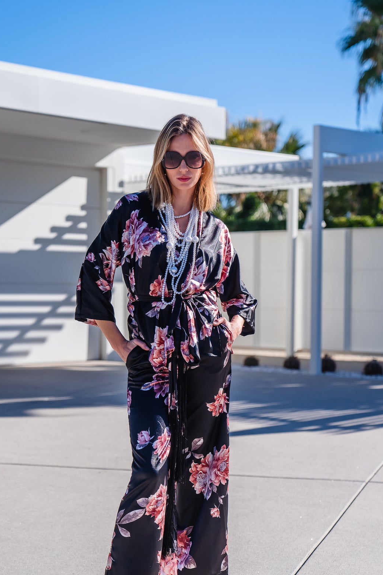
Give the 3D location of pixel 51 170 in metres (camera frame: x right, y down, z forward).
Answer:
(-2.09, -1.75, 12.99)

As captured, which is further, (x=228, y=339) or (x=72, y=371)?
(x=72, y=371)

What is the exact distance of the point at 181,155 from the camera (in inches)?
116

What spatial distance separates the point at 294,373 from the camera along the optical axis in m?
11.8

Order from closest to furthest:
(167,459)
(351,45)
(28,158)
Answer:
(167,459), (28,158), (351,45)

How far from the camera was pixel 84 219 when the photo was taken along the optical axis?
527 inches

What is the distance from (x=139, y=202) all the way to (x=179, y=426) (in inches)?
30.3

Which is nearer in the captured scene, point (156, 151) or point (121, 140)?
point (156, 151)

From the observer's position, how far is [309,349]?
1527 cm

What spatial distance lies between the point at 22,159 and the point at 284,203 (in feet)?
48.5

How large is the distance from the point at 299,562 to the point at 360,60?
19.0 metres

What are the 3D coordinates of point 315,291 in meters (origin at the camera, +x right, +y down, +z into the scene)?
(1.68, 0.06, 11.80)

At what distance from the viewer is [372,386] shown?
10.3 meters

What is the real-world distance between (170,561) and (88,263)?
3.43 ft

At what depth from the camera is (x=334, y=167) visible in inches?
467

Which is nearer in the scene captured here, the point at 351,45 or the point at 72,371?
the point at 72,371

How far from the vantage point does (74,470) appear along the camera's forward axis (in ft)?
18.2

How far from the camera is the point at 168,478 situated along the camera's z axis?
2.86 meters

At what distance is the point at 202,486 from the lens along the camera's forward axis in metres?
2.93

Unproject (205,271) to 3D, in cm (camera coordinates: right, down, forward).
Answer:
(5, -5, 295)

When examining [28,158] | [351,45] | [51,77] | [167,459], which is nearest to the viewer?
[167,459]

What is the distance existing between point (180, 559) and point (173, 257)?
1.03 m

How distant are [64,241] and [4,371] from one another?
2437mm
